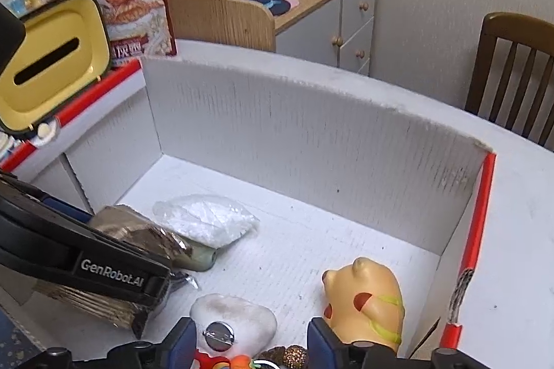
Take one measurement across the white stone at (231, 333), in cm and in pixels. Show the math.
True size ≈ 3.8 cm
Edges: (230, 357), (235, 296)
Size in pixels = √((235 − 230)² + (357 − 296)²) = 61 px
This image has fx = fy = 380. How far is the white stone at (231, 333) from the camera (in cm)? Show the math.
Distance = focal length × true size / size in pixels = 380 × 3.8 / 61 = 23.7 cm
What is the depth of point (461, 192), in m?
0.220
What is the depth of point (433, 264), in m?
0.267
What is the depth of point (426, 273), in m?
0.263
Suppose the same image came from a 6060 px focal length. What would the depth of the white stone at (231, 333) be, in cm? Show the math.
Distance = focal length × true size / size in pixels = 6060 × 3.8 / 61 = 377.5 cm
